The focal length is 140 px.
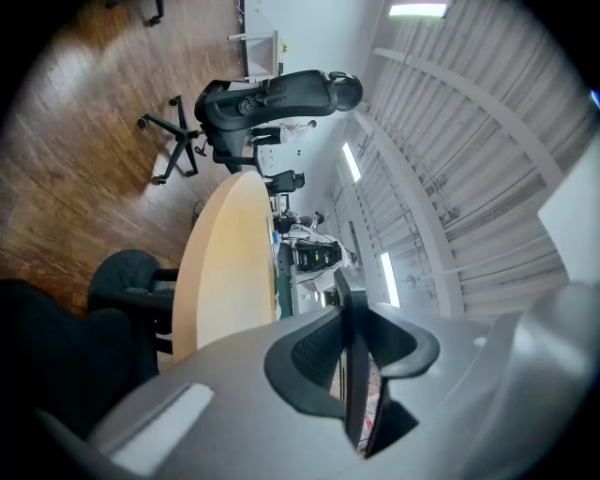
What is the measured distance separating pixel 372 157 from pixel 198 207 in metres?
3.789

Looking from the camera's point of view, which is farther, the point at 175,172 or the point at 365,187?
the point at 365,187

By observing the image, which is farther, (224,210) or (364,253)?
(364,253)

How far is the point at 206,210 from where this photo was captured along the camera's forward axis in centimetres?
15.1

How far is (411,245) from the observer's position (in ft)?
7.364

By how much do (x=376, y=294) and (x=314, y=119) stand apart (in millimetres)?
4853

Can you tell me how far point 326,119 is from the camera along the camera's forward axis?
320.4 centimetres

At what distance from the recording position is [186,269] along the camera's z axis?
0.352ft

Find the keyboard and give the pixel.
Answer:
(357, 376)

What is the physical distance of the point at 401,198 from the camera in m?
2.384

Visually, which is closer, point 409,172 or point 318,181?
point 409,172

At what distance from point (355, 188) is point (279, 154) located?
2.606m

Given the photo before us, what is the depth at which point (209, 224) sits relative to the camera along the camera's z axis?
138mm

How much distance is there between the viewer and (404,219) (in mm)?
2367

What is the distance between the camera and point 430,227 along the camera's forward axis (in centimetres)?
155.3

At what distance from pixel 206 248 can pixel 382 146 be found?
326.7 centimetres

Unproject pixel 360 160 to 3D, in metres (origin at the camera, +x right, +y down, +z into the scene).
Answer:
(1.681, -2.254, 3.581)

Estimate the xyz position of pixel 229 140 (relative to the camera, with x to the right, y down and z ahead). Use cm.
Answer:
(-43.2, -59.3, 68.9)
